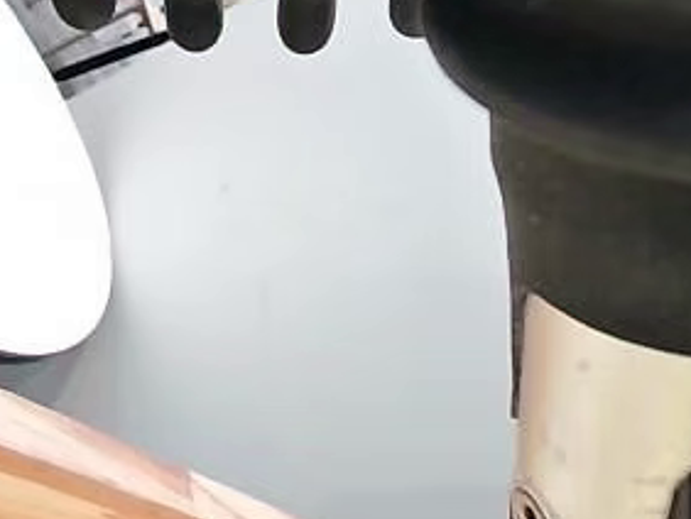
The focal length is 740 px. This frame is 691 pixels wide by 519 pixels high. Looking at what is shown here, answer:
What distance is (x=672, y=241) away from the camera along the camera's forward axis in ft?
0.220

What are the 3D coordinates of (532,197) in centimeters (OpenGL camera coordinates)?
(1.8, 0.6, -7.2)

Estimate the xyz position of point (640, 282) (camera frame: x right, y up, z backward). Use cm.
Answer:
(2.7, -0.2, -7.1)

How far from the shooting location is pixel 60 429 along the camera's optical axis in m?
0.168

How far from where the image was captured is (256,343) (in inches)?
28.80

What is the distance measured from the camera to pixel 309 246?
30.31 inches

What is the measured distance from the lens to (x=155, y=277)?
82.6 cm

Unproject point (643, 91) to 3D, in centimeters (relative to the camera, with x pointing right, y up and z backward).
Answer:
(2.3, 1.3, -5.9)

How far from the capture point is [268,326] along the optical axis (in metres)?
0.736

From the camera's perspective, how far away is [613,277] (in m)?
0.072

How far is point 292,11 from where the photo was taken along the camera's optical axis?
7.78 inches

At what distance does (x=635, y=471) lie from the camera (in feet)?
0.279
